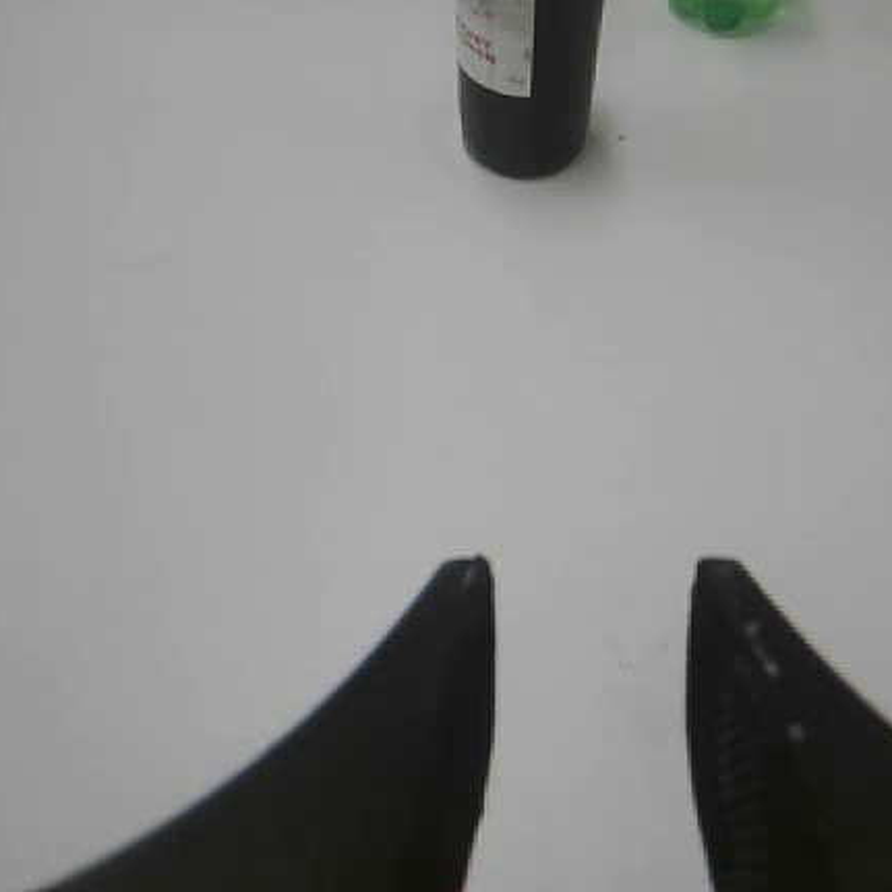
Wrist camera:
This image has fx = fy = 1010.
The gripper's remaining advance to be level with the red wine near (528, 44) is 32.0 cm.
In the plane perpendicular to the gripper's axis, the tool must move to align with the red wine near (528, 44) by 2.3 cm to the left and 5.0 cm up.
